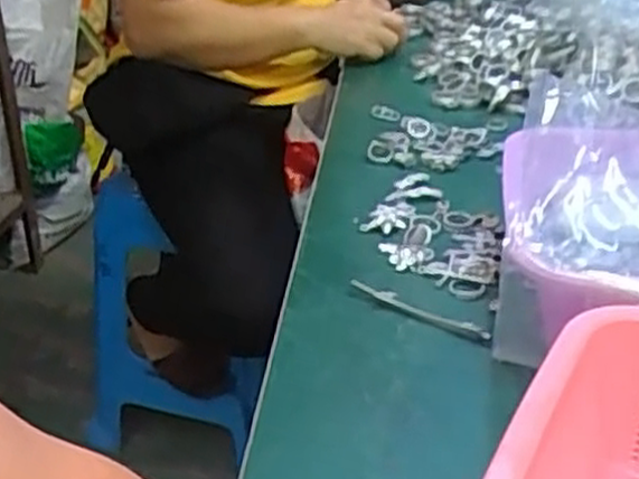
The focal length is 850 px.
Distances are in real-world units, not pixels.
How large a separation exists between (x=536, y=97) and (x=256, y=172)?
39.3cm

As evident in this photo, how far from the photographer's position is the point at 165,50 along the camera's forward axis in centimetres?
97.3

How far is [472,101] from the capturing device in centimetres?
88.1

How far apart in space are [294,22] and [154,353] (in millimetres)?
614

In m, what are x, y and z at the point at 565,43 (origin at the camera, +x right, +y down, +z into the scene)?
(0.253, -0.202, 0.878)

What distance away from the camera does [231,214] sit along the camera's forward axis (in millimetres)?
1111

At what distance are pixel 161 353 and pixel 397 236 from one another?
0.77 m

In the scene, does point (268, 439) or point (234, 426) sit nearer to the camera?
point (268, 439)

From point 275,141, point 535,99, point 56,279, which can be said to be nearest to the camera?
point 535,99

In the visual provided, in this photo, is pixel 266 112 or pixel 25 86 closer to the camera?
pixel 266 112

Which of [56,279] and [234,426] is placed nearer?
[234,426]

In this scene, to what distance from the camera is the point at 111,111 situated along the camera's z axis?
112.1cm

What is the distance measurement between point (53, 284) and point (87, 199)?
223 millimetres

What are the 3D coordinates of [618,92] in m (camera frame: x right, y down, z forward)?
(0.247, -0.121, 0.705)

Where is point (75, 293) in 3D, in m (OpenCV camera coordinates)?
(-0.589, 0.131, 2.037)

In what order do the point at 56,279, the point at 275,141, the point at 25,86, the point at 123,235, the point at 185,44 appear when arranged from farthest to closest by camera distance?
the point at 56,279 → the point at 25,86 → the point at 123,235 → the point at 275,141 → the point at 185,44

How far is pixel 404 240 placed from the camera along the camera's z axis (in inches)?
24.81

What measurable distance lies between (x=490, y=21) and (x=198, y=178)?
412mm

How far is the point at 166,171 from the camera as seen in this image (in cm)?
111.9

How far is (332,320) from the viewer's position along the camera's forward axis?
21.53 inches

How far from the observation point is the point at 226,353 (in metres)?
1.15

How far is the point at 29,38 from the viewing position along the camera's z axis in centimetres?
170.4

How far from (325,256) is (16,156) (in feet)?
4.58
